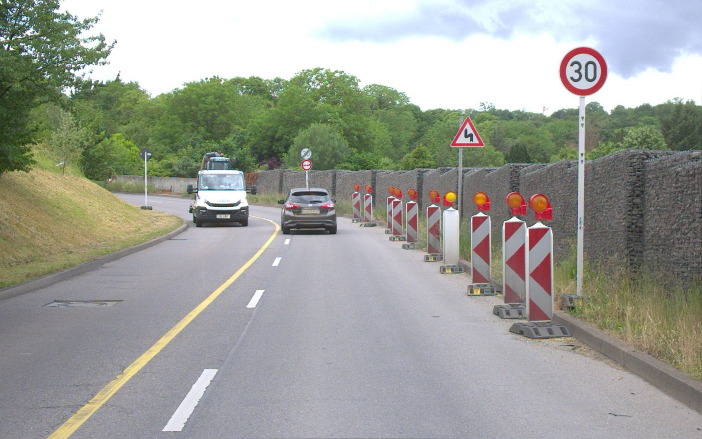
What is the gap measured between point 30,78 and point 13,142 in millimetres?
2510

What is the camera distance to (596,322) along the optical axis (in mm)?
13940

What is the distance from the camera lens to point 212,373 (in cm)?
1108

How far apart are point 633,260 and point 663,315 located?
3902mm

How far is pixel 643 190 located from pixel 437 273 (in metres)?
8.61

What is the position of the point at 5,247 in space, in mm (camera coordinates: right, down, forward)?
(-6866, 640, 25046)

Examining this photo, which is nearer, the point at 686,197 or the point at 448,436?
the point at 448,436

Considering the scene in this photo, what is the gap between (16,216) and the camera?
96.5 feet

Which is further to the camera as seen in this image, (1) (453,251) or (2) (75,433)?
(1) (453,251)

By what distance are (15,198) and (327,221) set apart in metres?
11.3

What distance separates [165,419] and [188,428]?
62cm

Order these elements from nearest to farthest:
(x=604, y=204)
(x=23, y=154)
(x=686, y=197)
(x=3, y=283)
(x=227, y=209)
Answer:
1. (x=686, y=197)
2. (x=604, y=204)
3. (x=3, y=283)
4. (x=23, y=154)
5. (x=227, y=209)

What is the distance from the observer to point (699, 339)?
35.2 feet

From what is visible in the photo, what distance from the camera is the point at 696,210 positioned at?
1319cm

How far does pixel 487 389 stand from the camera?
33.3ft

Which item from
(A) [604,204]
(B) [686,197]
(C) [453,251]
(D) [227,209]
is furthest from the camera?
(D) [227,209]

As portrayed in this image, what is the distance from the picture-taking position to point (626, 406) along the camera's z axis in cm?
942

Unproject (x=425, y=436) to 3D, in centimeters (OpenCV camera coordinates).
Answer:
(51, 144, 824)

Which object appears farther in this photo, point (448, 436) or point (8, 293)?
point (8, 293)

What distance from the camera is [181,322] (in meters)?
15.4

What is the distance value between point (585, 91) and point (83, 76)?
15.9 meters

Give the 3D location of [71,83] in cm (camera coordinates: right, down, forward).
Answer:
(-580, -273, 2624)

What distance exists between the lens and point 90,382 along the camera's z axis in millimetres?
10493
